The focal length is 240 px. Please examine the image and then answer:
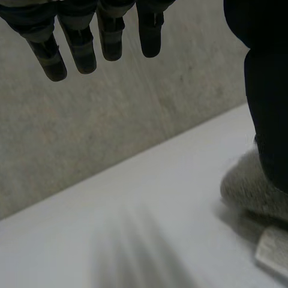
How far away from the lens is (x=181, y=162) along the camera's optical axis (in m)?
0.496

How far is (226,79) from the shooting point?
73.8 centimetres

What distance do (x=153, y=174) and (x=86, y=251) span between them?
0.701ft

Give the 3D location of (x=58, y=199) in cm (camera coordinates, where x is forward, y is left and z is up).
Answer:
(59.2, 21.0, -13.7)

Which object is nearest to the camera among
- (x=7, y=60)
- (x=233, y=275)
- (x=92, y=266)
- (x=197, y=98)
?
(x=233, y=275)

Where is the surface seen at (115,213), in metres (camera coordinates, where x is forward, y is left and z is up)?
(0.401, 0.048, -0.118)

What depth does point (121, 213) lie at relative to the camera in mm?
392

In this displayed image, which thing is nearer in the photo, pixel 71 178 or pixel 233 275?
pixel 233 275

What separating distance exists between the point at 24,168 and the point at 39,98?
0.599 ft

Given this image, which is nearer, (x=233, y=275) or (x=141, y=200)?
(x=233, y=275)

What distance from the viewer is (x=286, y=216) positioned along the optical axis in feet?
0.673

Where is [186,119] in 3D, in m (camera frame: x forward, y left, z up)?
(0.723, -0.133, 0.077)

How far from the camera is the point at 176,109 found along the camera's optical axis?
0.707 m

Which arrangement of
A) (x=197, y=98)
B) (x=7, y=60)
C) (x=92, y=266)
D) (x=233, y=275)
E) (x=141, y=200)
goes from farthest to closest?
(x=197, y=98) → (x=7, y=60) → (x=141, y=200) → (x=92, y=266) → (x=233, y=275)

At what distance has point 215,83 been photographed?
73.0cm

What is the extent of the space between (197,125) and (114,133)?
26.1cm

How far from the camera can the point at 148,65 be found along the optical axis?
66.2 centimetres

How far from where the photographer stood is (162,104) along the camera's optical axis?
693 mm

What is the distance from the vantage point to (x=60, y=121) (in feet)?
2.049

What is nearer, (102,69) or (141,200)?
(141,200)

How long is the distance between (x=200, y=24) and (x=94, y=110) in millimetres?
399

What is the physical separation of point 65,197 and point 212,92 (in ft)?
1.717

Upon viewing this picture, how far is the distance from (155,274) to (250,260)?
0.098 meters
